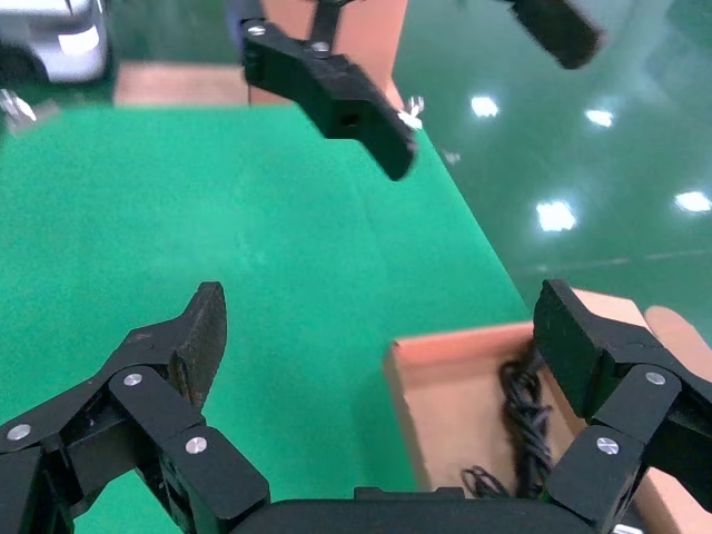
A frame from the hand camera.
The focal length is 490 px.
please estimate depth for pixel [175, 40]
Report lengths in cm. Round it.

Roughly 226 cm.

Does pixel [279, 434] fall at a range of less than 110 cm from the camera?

Yep.

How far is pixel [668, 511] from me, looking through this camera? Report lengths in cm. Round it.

Roughly 39 cm.

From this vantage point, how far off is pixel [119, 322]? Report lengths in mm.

Roughly 488 mm.

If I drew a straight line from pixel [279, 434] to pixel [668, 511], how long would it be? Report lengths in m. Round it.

Roughly 0.33 m.

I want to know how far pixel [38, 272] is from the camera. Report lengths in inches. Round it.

Roughly 20 in.

